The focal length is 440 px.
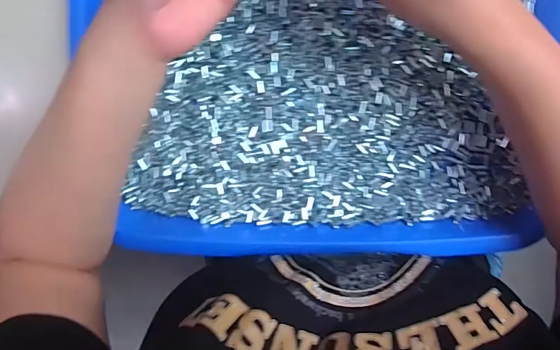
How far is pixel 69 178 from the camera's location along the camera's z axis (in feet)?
0.838

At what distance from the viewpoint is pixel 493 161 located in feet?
1.017

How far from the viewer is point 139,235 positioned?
0.344 m

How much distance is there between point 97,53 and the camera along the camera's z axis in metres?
0.228

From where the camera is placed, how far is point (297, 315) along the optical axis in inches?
10.05

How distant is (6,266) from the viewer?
0.882ft

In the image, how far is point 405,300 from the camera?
0.255m

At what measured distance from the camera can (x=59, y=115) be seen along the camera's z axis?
0.801 feet
